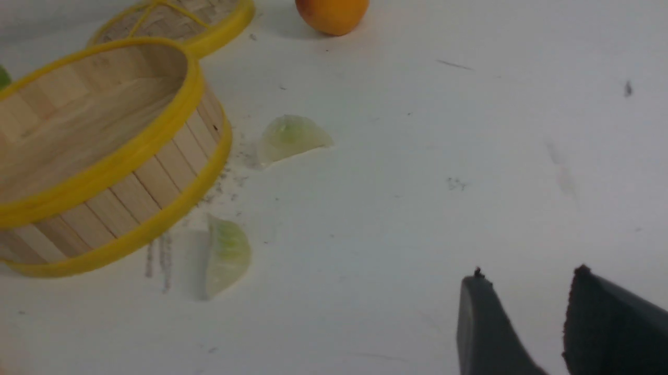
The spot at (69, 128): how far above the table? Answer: 31 mm
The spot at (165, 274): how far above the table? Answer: 0 mm
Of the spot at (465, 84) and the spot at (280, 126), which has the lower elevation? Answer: The spot at (465, 84)
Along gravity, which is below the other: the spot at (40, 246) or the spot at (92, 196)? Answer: The spot at (40, 246)
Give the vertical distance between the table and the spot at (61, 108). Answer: 36 mm
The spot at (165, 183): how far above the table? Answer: 32 mm
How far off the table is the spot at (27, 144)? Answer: 30 mm
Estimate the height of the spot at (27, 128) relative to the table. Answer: 38 mm
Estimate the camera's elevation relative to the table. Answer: 227 mm
